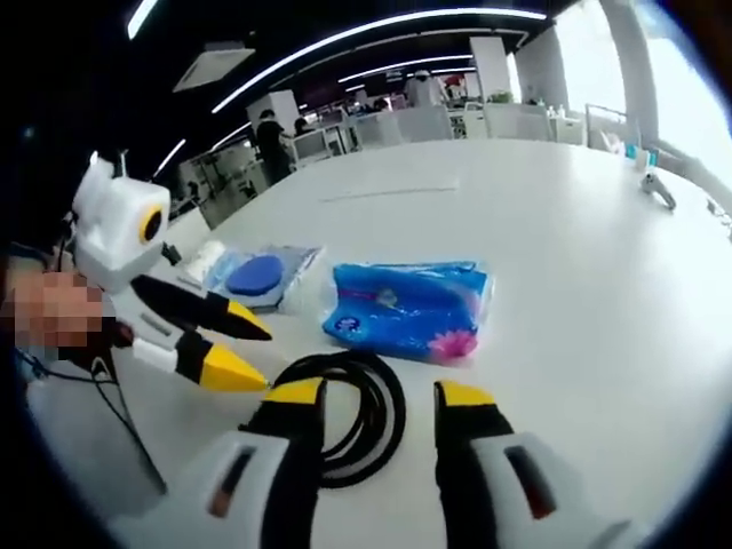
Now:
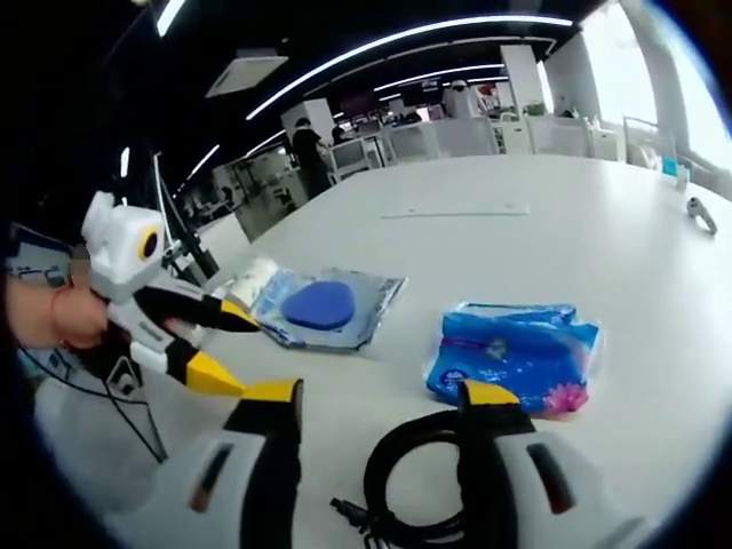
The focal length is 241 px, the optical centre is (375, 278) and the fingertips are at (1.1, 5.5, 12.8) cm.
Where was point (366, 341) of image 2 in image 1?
[281, 298]
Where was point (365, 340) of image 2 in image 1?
[280, 297]
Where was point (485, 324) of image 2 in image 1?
[371, 273]
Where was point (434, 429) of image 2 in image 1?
[325, 366]
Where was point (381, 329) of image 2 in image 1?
[294, 288]
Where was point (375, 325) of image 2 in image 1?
[288, 284]
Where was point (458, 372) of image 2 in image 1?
[351, 318]
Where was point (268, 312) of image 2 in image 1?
[215, 287]
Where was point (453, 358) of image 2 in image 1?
[349, 308]
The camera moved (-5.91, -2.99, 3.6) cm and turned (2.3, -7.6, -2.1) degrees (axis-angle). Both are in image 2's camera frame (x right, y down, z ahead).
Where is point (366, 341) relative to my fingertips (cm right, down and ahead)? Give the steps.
In image 1: (281, 298)
Lens distortion: too large to triangulate
Estimated depth ≈ 21.7 cm
Right of the camera ≈ -0.8 cm
Down from the camera ≈ 5.9 cm
Offset = (right, down, depth) - fingertips = (-0.8, 5.9, 21.7) - (1.1, 5.5, 12.8) = (-1.9, 0.4, 8.9) cm
Between the fingers? no
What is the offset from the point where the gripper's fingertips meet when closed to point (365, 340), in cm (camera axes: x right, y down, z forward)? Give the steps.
In image 1: (280, 297)
Lens distortion: too large to triangulate
Estimated depth ≈ 21.8 cm
Right of the camera ≈ -0.9 cm
Down from the camera ≈ 5.8 cm
Offset = (right, down, depth) - fingertips = (-0.9, 5.8, 21.8) - (1.1, 5.5, 12.8) = (-2.0, 0.3, 9.0) cm
Between the fingers? no
